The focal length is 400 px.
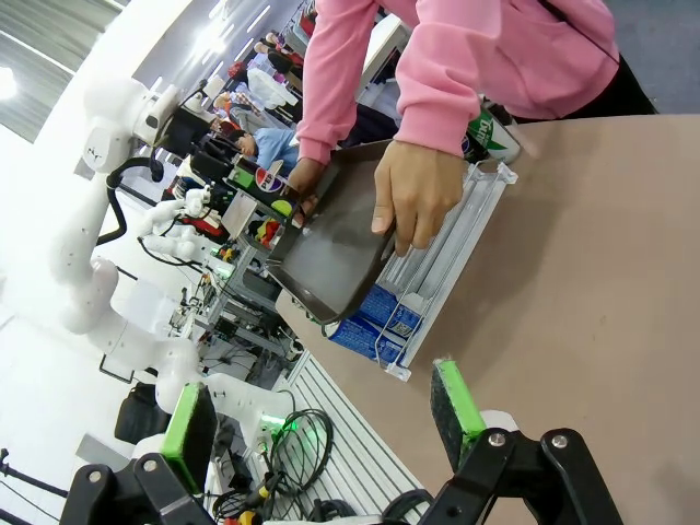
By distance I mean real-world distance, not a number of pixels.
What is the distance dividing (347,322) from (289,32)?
4989 mm

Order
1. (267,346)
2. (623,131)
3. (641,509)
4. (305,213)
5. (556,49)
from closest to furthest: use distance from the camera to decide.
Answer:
(641,509), (623,131), (556,49), (305,213), (267,346)

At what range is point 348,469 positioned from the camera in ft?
2.64

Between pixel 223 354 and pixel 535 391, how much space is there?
11.162 feet

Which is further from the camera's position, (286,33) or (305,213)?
(286,33)

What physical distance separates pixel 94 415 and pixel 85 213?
12.007 feet

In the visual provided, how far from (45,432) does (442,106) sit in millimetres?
4250

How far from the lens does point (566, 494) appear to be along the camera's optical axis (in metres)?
0.08

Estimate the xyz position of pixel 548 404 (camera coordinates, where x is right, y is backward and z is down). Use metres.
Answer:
(0.220, -0.387, 0.148)

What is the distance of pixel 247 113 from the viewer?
5.00 m

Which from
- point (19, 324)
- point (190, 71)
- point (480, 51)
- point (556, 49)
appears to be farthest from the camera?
point (190, 71)

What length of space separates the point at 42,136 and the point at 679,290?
4.99m

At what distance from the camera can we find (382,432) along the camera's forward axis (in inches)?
22.78

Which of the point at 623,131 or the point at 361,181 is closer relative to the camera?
the point at 623,131

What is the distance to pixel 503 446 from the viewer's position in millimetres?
93

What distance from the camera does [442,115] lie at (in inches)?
16.48

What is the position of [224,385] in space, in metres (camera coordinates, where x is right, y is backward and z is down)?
(-0.341, -1.011, 0.309)

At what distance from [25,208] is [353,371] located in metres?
4.44

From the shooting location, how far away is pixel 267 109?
15.910ft

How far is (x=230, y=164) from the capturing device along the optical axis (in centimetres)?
60.5

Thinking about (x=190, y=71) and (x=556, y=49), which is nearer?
(x=556, y=49)

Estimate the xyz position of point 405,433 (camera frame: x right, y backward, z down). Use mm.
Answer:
(79, -540, 235)

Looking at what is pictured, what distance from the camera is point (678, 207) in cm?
34.2
